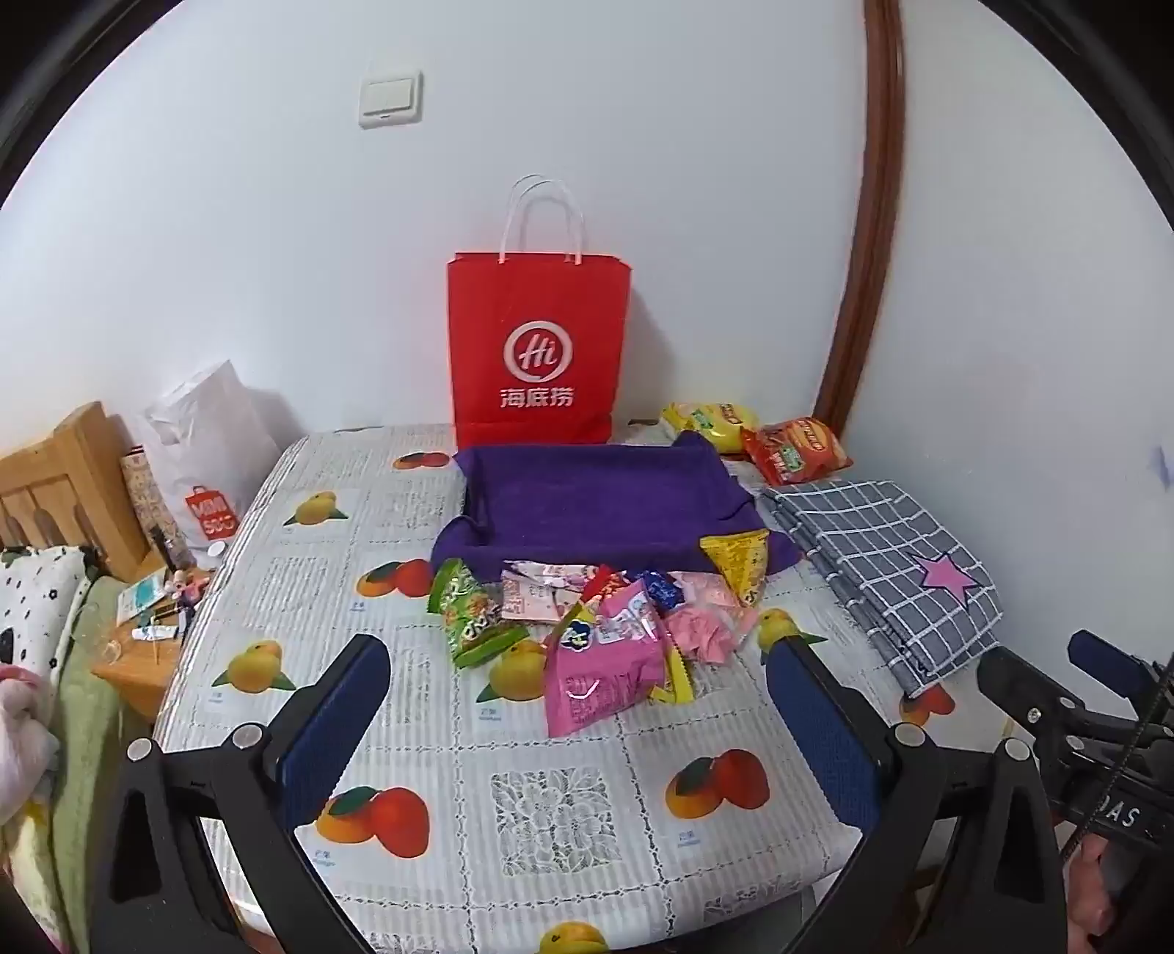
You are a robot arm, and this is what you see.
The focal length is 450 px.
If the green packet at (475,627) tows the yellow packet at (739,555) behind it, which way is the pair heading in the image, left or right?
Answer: left
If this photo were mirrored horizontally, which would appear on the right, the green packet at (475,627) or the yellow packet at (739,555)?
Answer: the green packet
